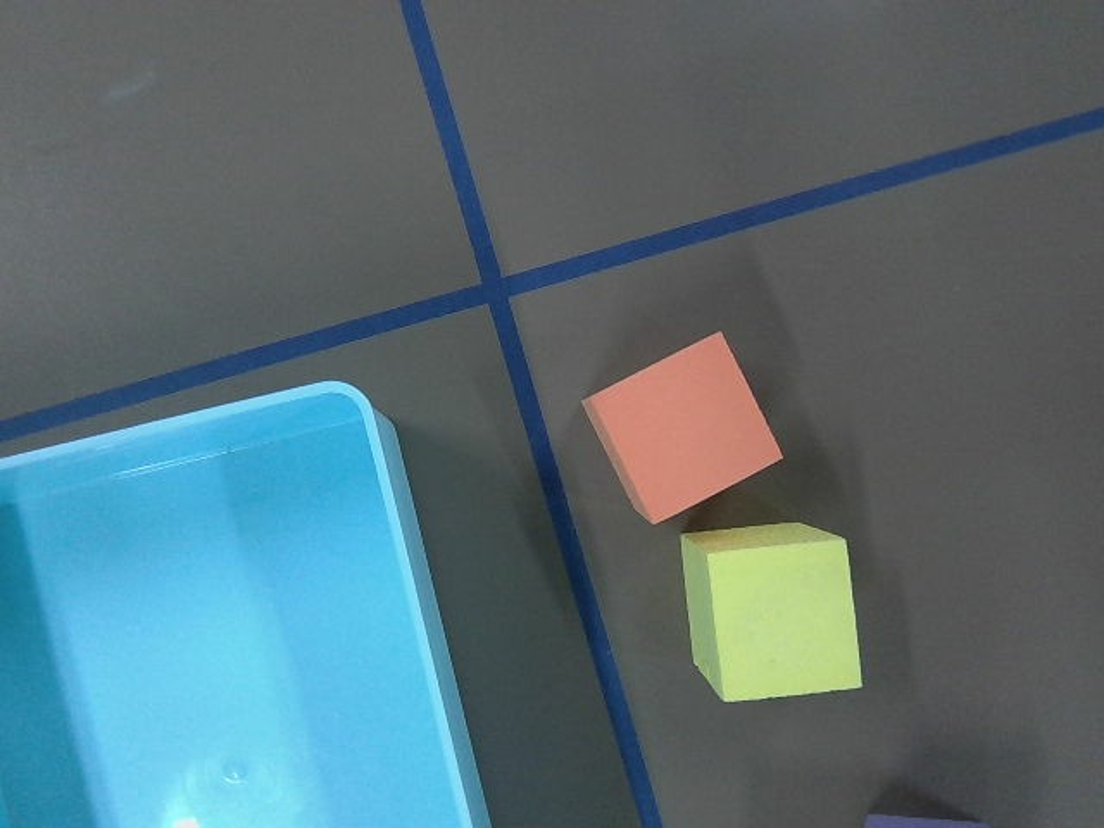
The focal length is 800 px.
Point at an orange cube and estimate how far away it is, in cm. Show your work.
Location: (683, 428)
Opposite edges: (651, 366), (716, 494)
Span in the image = √((716 − 651)² + (494 − 366)²) = 144 px
True span ≈ 6.1 cm
Distance = focal length × true span / span in the image = 800 × 6.1 / 144 = 33.9 cm
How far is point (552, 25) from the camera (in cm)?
39.3
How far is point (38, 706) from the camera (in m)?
0.383
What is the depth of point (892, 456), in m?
0.401
